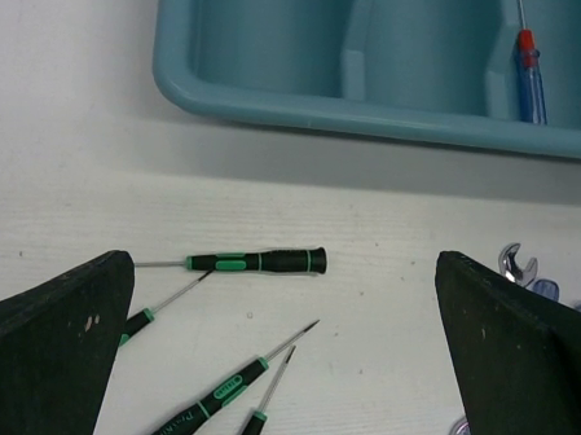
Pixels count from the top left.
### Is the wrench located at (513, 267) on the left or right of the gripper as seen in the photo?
Right

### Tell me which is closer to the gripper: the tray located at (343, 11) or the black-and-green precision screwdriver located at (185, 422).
The black-and-green precision screwdriver

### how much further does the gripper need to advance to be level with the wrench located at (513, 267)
144 mm

